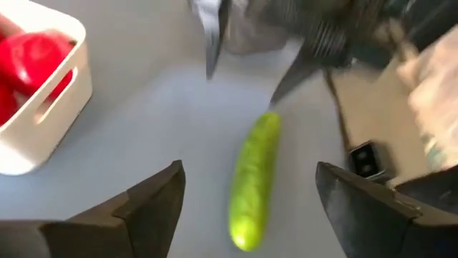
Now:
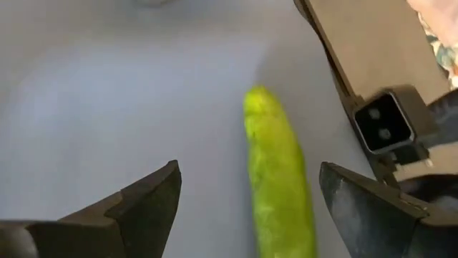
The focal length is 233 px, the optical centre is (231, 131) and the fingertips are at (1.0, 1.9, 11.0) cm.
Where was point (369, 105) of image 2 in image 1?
[358, 149]
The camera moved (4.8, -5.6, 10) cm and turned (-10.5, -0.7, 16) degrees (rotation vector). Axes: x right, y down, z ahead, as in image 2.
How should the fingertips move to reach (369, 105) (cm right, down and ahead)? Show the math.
Same point in image 1: (358, 149)
Lens distortion: small
Without the rotation = (358, 149) rotated by (10.5, 0.7, -16) degrees = (358, 70)
Shift in y = 70 − 105 = -35 px
Pixels from centre = 70 − 131 = -61 px
Depth = (focal length × move down − pixels from centre × move ahead) ÷ shift = (233 × (-5.6) − (-61) × 10) ÷ (-35) = (-1304.8 − (-610)) ÷ (-35) = -694.8 ÷ (-35) = 19.9 cm
Right of the camera ≈ 12.0 cm
Down from the camera ≈ -2.2 cm
Offset = (right, down, depth) − fingertips = (12.0, -2.2, 19.9) − (1.0, 1.9, 11.0) = (11.0, -4.1, 8.9) cm
Is that point where the fingertips would close? no
